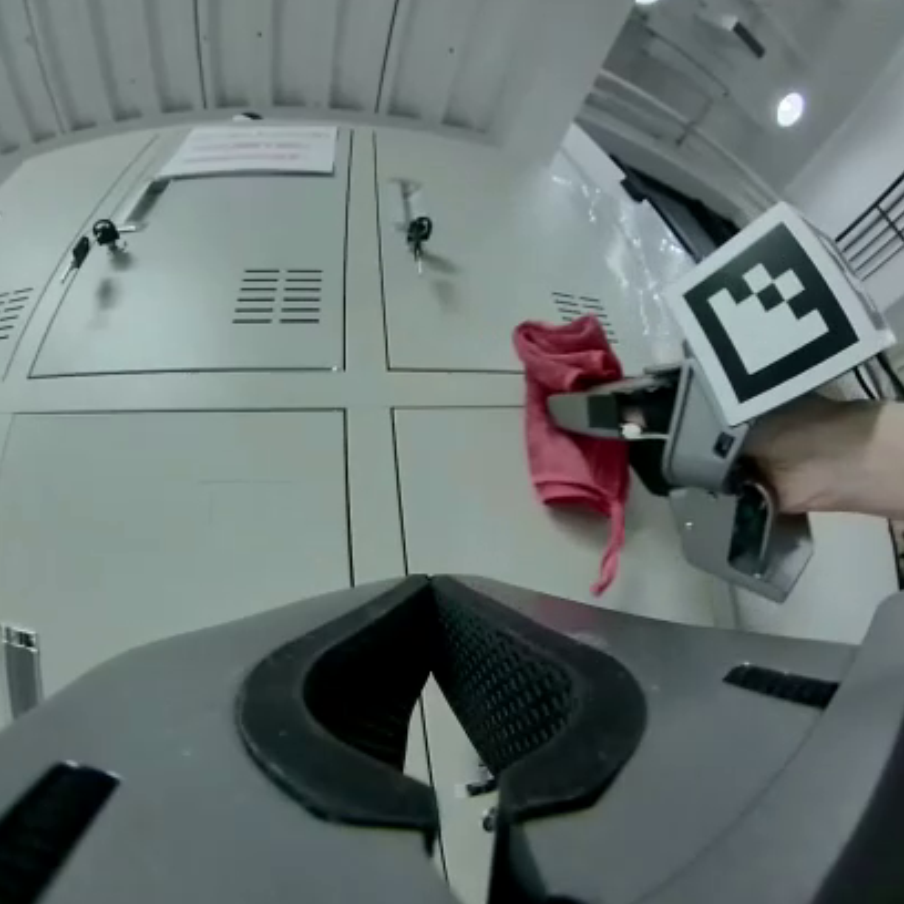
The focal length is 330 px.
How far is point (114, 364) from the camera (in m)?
0.194
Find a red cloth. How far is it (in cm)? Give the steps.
Position in the image: (577, 470)
Endpoints: (530, 462), (625, 451)
Apparent size = √((625 - 530)² + (462 - 451)²) = 96 px
Actual size ≈ 6.5 cm
Depth = focal length · actual size / apparent size = 330 · 6.5 / 96 = 22.3 cm
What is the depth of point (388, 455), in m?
0.214
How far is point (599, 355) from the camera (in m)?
0.185
